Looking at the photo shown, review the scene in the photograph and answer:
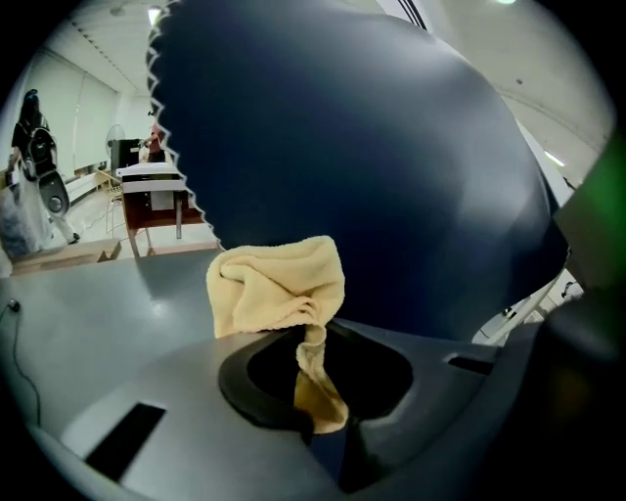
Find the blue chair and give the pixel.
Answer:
(373, 167)

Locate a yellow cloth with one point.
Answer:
[280, 289]

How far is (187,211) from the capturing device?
837mm
